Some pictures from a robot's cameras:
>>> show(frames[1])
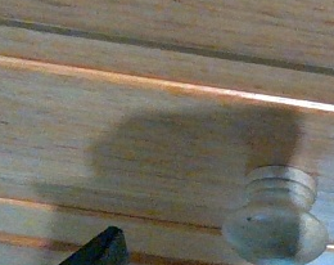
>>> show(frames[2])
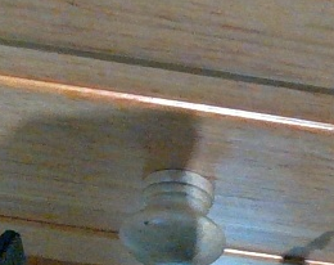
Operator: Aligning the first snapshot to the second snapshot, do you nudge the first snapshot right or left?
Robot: left
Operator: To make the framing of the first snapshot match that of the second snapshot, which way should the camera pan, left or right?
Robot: right
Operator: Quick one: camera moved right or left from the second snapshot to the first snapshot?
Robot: left
